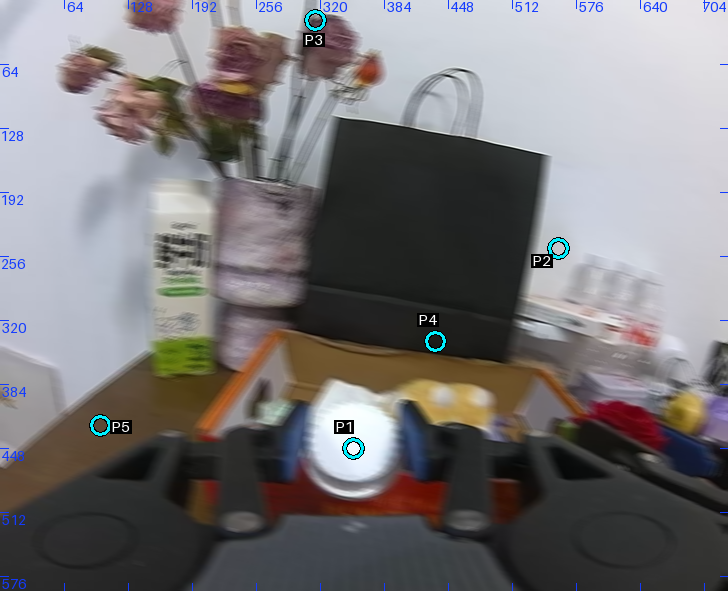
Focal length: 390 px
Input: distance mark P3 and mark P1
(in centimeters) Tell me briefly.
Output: Estimated: 37.6 cm.
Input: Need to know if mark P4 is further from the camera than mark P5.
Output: yes
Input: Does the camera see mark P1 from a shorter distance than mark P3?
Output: yes
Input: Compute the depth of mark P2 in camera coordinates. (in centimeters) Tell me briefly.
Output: 52.8 cm from the camera.
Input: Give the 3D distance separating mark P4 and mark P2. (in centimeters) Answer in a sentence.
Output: The distance is about 26.1 cm.
